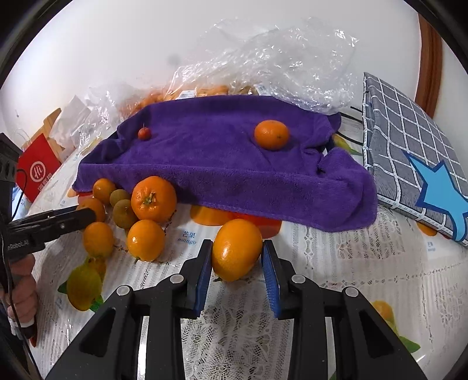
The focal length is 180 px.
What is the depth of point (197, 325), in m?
0.096
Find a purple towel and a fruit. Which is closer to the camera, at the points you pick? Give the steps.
Purple towel: at (202, 147), depth ≈ 22.6 cm
Fruit: at (237, 240), depth ≈ 10.5 cm
Comparison: 10.5 < 22.6
Closer: fruit
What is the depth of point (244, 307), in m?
0.104
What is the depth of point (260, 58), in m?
0.285
